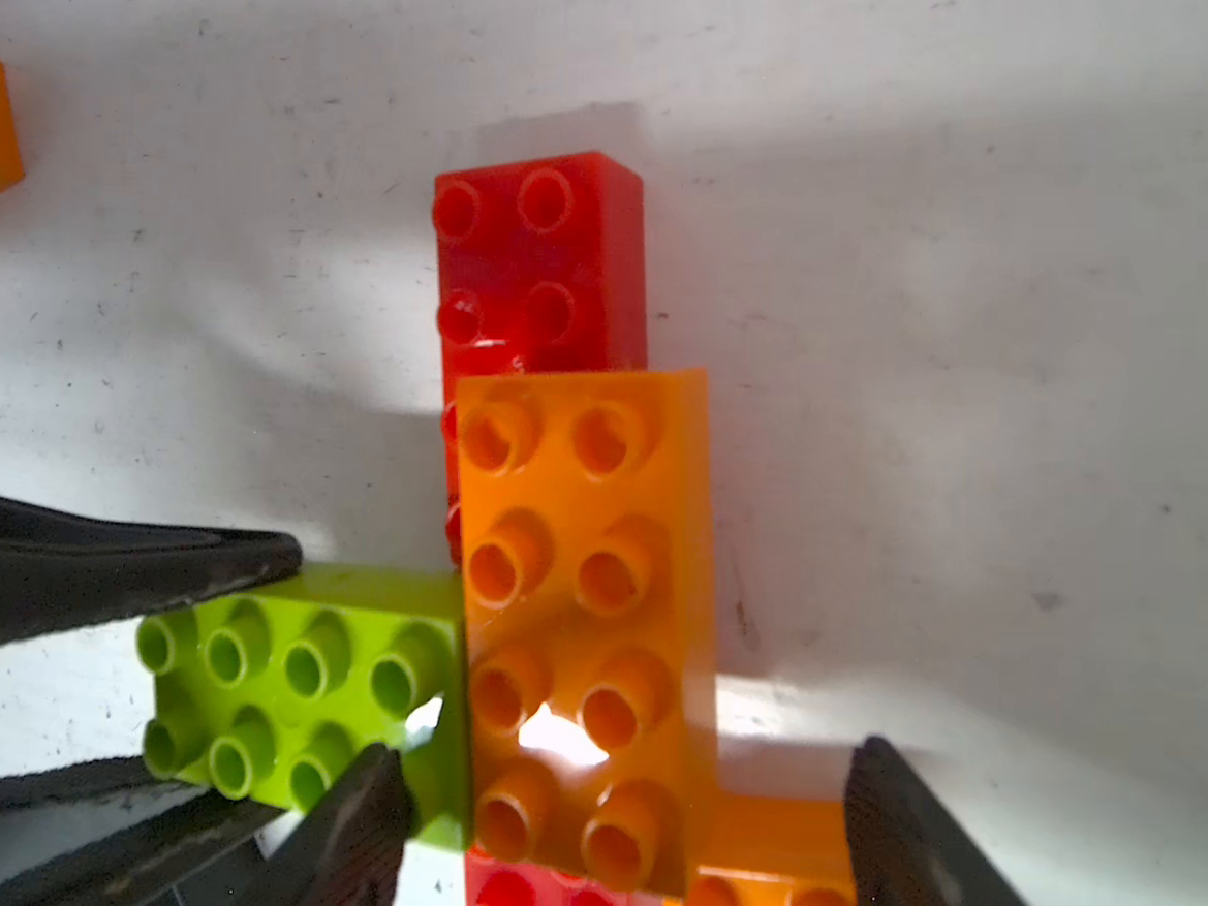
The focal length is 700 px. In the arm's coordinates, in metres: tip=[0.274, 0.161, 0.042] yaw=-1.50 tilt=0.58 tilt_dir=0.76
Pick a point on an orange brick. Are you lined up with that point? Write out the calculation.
Orange brick: pixel (588, 571)
Spot straight below the gripper: (632, 775)
Error right in the picture ≈ -0.003 m
Error up in the picture ≈ 0.028 m
Picture right, in the arm's axes = (cos(yaw), sin(yaw)) = (cos(-1.50), sin(-1.50)) = (0.071, -0.997)
Picture up, in the arm's axes = (-sin(yaw), cos(yaw)) = (0.997, 0.071)
Move = error right * picture right + error up * picture up = -0.003 * (0.071, -0.997) + 0.028 * (0.997, 0.071) = (0.028, 0.005) m
Target = tip + move = (0.274, 0.161) + (0.028, 0.005) = (0.302, 0.166) m
Length of the move = sqrt(0.028^2 + 0.005^2) = 0.028 m
Lined up (within 0.02 m)? 0.028 >= 0.02, so no
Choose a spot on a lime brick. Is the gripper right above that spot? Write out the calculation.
Lime brick: pixel (299, 681)
Spot straight below the gripper: (632, 775)
Error right in the picture ≈ -0.051 m
Error up in the picture ≈ 0.008 m
Picture right, in the arm's axes = (cos(yaw), sin(yaw)) = (cos(-1.50), sin(-1.50)) = (0.071, -0.997)
Picture up, in the arm's axes = (-sin(yaw), cos(yaw)) = (0.997, 0.071)
Move = error right * picture right + error up * picture up = -0.051 * (0.071, -0.997) + 0.008 * (0.997, 0.071) = (0.004, 0.051) m
Target = tip + move = (0.274, 0.161) + (0.004, 0.051) = (0.278, 0.212) m
Length of the move = sqrt(0.004^2 + 0.051^2) = 0.051 m
Lined up (within 0.02 m)? 0.051 >= 0.02, so no
